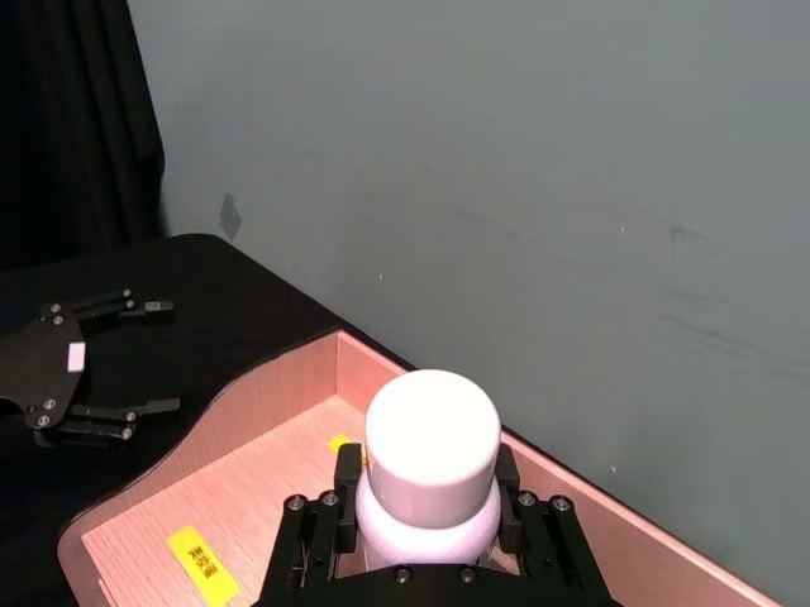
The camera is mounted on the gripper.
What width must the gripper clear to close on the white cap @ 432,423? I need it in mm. 31 millimetres
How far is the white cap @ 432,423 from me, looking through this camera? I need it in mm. 123 millimetres
